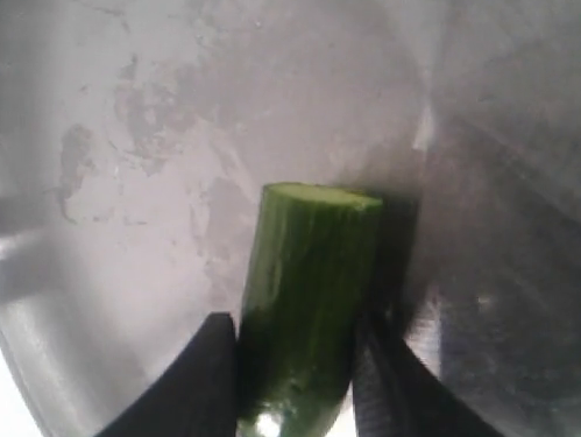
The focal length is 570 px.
When you look at this picture and think about how far things are from the camera, which would you say is nearer, the silver plate at (128,122) or the short dark green vegetable at (307,315)?
short dark green vegetable
Range to the spot at (69,276) in cm? Number only.
16.0
Could you estimate how far the spot at (573,397) is from the camera in cm? Number only.
11.1
Please report the distance between the lens and the spot at (402,217). In cm, please. Number only.
12.3
Which of the two, the spot at (465,332) or the spot at (87,317), is further from the camera?
spot at (87,317)
How far from the camera would you say the spot at (249,247) is in cm? Number only.
13.9
